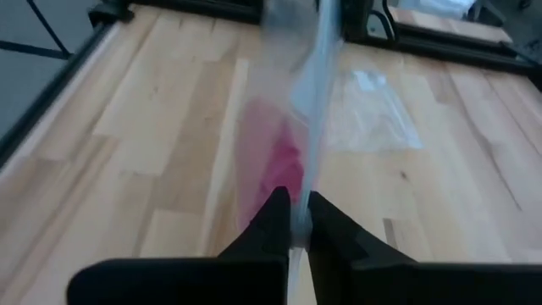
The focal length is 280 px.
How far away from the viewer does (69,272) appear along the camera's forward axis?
0.208m

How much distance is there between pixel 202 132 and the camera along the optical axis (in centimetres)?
30.6

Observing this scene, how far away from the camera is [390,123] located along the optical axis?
0.365 metres

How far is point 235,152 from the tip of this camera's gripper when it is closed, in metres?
0.195

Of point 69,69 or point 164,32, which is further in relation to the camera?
point 164,32

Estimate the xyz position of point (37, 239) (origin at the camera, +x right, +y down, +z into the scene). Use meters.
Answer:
(-0.188, 0.069, 0.218)

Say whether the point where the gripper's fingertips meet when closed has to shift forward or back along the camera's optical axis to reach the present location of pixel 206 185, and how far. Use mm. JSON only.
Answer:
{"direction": "forward", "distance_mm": 160}

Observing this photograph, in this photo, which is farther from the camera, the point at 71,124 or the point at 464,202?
the point at 464,202

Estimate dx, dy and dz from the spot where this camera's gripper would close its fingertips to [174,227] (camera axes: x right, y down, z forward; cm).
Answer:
(-9.7, 4.7, 13.2)

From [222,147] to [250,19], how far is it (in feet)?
0.838

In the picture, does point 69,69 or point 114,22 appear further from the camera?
point 114,22

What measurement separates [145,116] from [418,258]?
32.0cm

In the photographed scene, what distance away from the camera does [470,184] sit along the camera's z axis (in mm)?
329

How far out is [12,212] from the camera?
0.742 ft

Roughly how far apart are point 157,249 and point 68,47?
30.2cm

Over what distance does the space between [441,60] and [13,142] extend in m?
0.609

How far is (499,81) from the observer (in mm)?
474

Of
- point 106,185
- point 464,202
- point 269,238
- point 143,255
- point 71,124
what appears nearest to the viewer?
point 269,238

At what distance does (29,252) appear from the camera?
21.2 centimetres

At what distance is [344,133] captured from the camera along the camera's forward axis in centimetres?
34.1

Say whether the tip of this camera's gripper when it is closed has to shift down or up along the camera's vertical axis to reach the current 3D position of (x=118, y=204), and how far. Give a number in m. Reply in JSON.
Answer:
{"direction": "down", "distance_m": 0.027}

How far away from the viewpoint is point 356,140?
0.338 meters

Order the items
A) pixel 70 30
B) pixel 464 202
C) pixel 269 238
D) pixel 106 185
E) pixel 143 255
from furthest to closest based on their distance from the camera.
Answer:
pixel 70 30, pixel 464 202, pixel 106 185, pixel 143 255, pixel 269 238

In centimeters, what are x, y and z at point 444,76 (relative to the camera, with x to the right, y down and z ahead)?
(28.6, -12.8, 45.3)

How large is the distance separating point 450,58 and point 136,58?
1.662ft

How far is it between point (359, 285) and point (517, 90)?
0.595 meters

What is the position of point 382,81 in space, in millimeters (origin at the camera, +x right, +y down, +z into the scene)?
(167, -109, 414)
